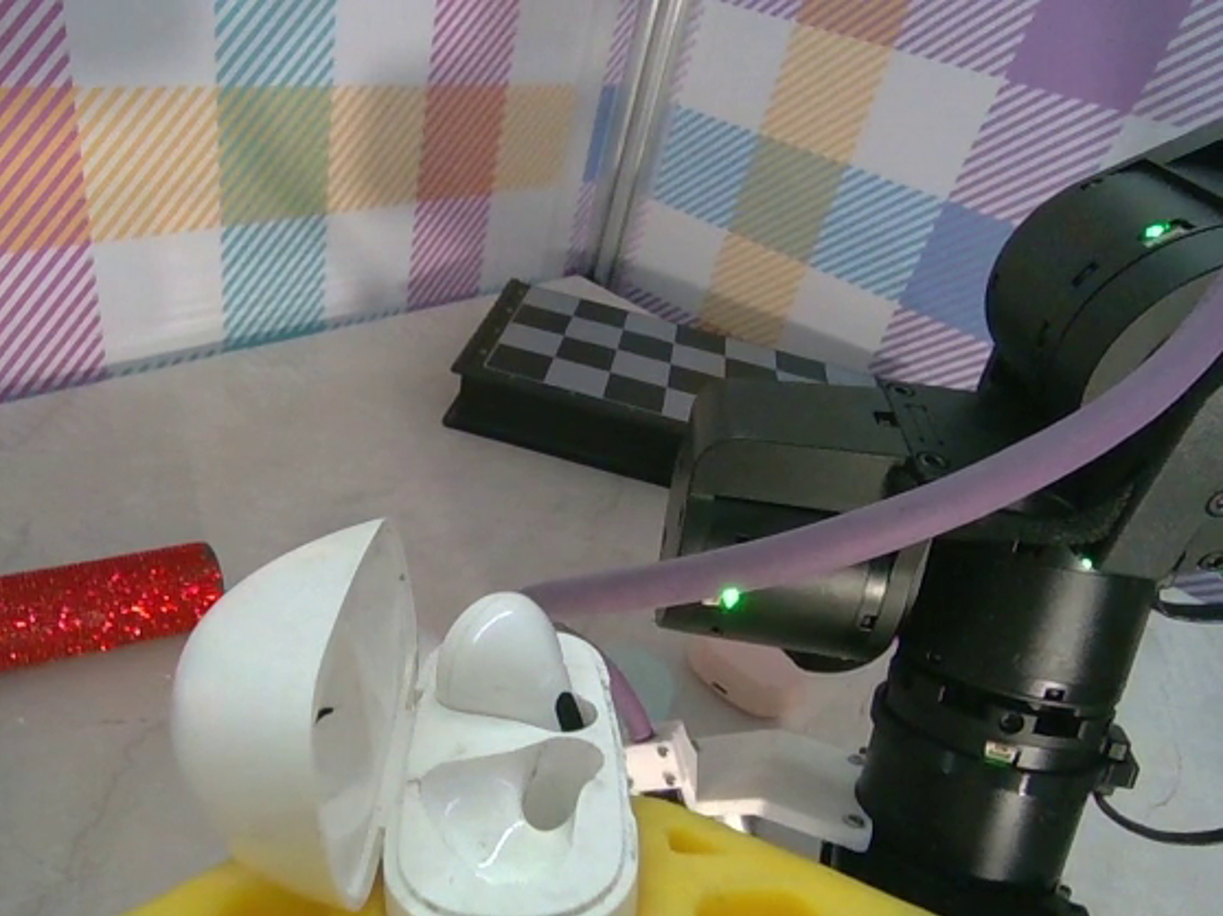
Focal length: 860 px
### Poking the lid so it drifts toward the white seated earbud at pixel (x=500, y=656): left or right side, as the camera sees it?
left

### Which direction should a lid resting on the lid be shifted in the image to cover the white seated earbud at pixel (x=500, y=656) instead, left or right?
right

